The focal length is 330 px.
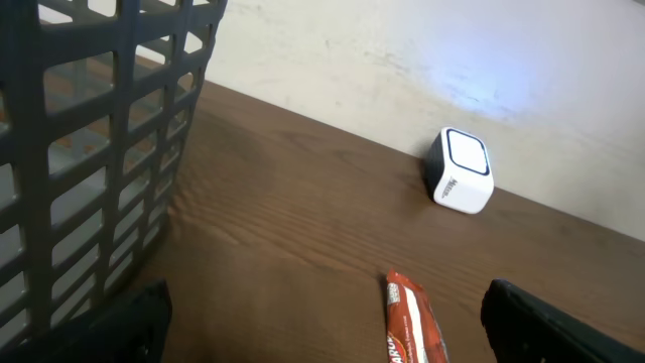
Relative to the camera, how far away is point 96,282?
0.569 feet

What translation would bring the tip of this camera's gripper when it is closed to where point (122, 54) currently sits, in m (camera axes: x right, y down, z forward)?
(-0.066, -0.075, 0.012)

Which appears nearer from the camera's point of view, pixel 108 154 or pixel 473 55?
pixel 108 154

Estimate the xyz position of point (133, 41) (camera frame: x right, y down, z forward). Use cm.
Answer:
(-6.5, -4.7, 10.9)

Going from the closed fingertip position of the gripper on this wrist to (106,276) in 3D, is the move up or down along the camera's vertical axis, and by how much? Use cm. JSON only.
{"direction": "down", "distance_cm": 2.0}

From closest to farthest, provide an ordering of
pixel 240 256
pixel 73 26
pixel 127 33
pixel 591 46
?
pixel 73 26 < pixel 127 33 < pixel 240 256 < pixel 591 46

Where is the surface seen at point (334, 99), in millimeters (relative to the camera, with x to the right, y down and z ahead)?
(16, -146, 580)

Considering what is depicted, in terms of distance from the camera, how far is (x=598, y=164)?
608 mm

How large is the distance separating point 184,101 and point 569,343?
0.185 metres

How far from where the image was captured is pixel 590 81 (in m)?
0.532

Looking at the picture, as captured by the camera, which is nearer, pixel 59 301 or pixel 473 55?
pixel 59 301

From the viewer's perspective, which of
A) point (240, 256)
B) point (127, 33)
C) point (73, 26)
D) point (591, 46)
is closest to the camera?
point (73, 26)

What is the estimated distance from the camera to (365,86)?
1.852ft

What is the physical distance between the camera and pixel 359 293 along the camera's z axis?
31.4 cm

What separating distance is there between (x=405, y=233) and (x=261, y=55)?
373mm

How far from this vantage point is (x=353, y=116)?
0.595 meters

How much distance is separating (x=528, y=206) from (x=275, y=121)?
50.5cm

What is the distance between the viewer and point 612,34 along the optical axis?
0.495 meters

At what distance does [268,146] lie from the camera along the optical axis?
0.472m

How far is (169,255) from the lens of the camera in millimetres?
275

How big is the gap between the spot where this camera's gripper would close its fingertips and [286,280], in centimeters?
21.2

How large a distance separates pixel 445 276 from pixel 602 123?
446 mm

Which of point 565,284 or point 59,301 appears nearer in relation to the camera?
point 59,301

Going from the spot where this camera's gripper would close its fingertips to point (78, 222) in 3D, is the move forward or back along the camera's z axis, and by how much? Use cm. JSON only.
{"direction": "forward", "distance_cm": 3.1}

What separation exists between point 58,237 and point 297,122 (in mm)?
468

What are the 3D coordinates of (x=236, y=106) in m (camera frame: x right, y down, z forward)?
(-0.145, -0.124, 0.536)

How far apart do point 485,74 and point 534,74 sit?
0.079 m
